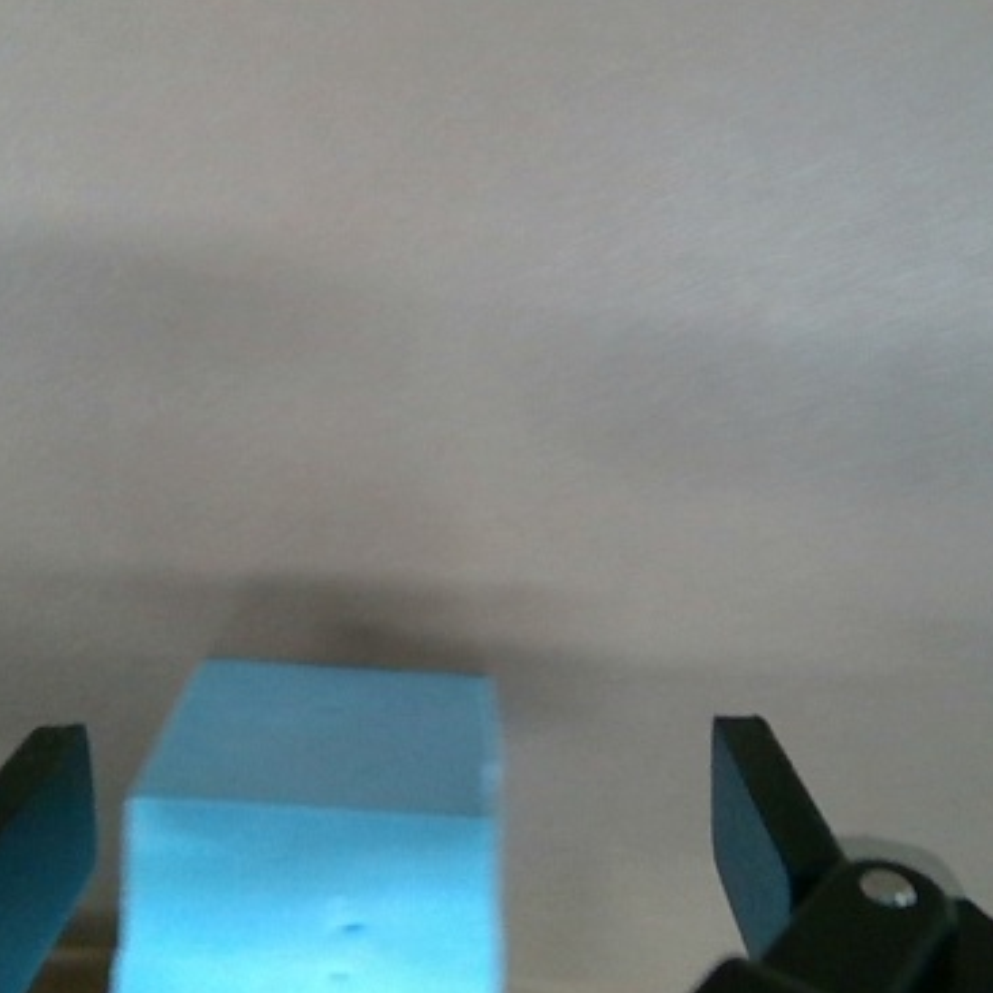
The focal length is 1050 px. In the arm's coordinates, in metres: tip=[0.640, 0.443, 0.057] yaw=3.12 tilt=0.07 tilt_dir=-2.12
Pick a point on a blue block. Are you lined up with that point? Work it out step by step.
Blue block: pixel (313, 834)
Going straight down, the gripper lands at: (409, 626)
Gap right in the picture ≈ -0.013 m
Gap up in the picture ≈ -0.010 m
Picture right, in the arm's axes = (cos(yaw), sin(yaw)) = (cos(3.12), sin(3.12)) = (-1.000, 0.022)
Picture up, in the arm's axes = (-sin(yaw), cos(yaw)) = (-0.022, -1.000)
Move = gap right × picture right + gap up × picture up = -0.013 × (-1.000, 0.022) + (-0.010) × (-0.022, -1.000) = (0.013, 0.010) m
New position = tip + move = (0.640, 0.443) + (0.013, 0.010) = (0.653, 0.453) m
Distance to move = √(0.013² + 0.010²) = 0.016 m
Lined up (within 0.02 m)? 0.016 < 0.02, so yes
